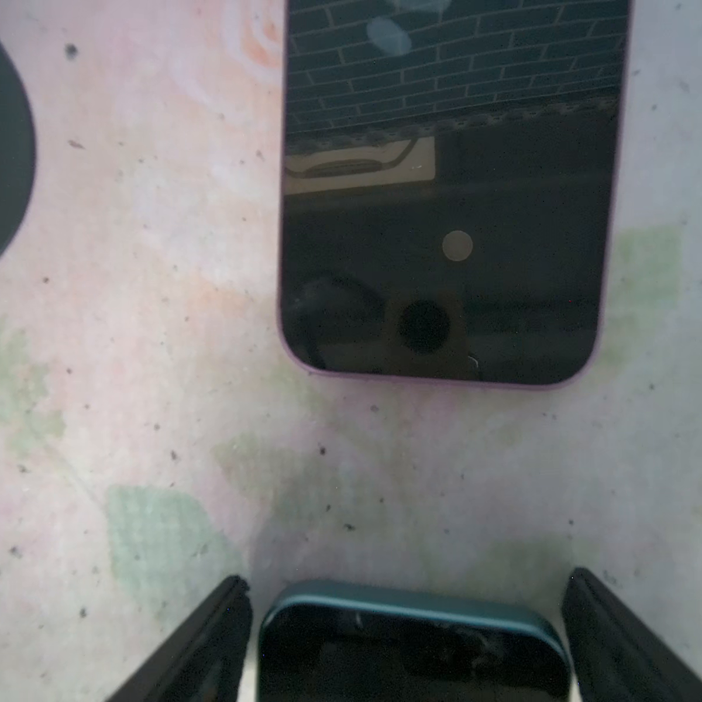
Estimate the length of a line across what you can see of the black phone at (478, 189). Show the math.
Physical size ≈ 7.0 cm
Edges: (283, 183), (611, 194)
Size in the image = √((611 − 283)² + (194 − 183)²) = 328 px
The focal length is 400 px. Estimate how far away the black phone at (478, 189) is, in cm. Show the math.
Depth = focal length × physical size / size in the image = 400 × 7.0 / 328 = 8.5 cm
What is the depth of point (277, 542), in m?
0.099
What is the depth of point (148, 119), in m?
0.094
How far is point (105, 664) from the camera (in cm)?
10.4
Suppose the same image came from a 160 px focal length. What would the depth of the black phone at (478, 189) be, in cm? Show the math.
Depth = focal length × physical size / size in the image = 160 × 7.0 / 328 = 3.4 cm
